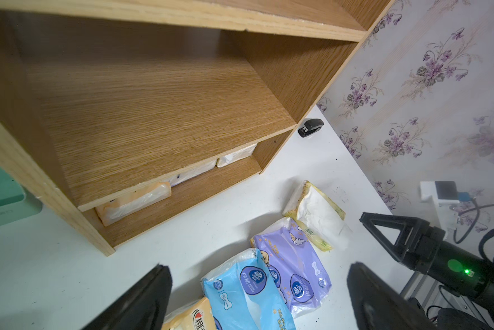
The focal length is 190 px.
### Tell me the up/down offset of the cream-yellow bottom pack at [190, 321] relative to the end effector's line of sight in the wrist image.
Down by 18.6 cm.

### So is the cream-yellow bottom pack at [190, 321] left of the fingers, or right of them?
Left.

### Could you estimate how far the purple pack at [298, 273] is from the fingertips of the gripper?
27.1 cm.

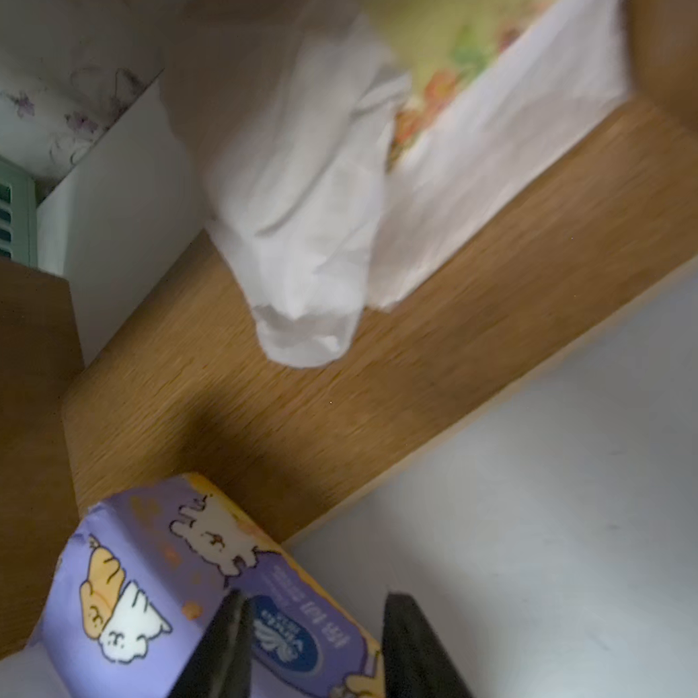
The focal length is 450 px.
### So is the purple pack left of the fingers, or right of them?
Left.

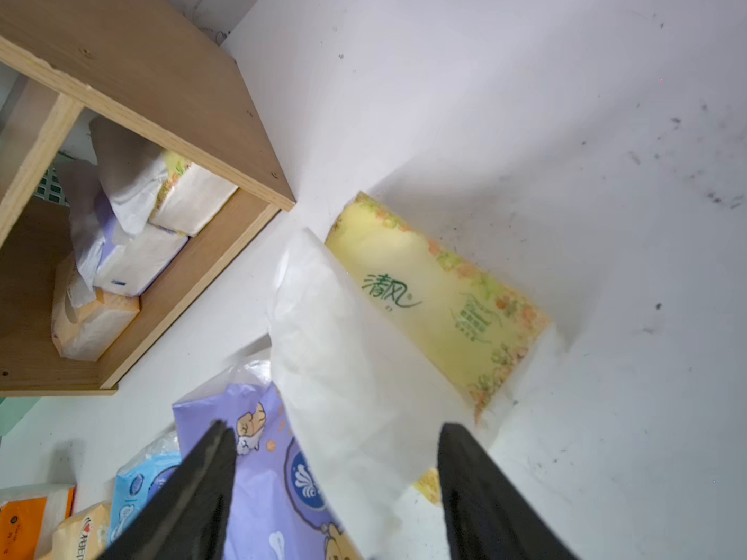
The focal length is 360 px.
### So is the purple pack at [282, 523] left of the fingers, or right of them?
Left.

